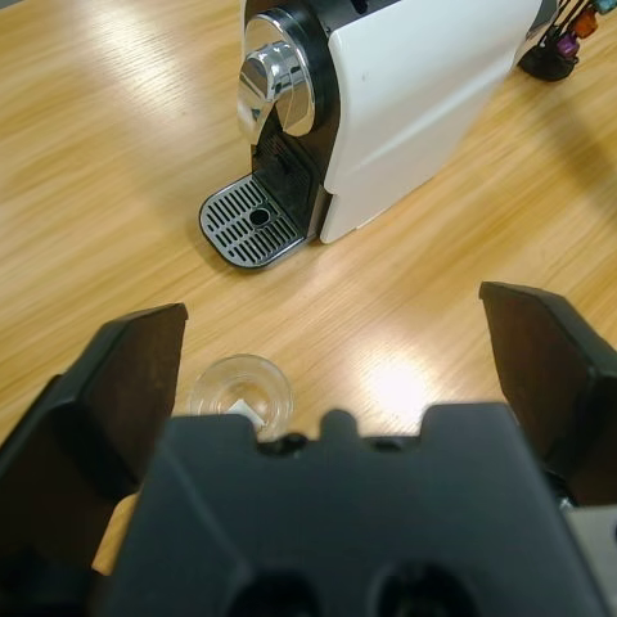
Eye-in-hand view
Q: The white coffee machine at (363, 93) doesn't move. Which way, right or left, does the ribbed metal drip tray at (243, 221) need to travel in the image to reach it?
A. right
B. left
A: A.
Q: Toward the ribbed metal drip tray at (243, 221), does the white coffee machine at (363, 93) need to move up or down in the image?
A. down
B. up
A: A.
Q: Given a 0.03 m finger opening, is the ribbed metal drip tray at (243, 221) too wide?
A. No
B. Yes
A: B.
Q: Is the ribbed metal drip tray at (243, 221) supposed to come closer to the camera or go farther from the camera to get to the white coffee machine at (363, 93)?
A. farther
B. closer
A: B.
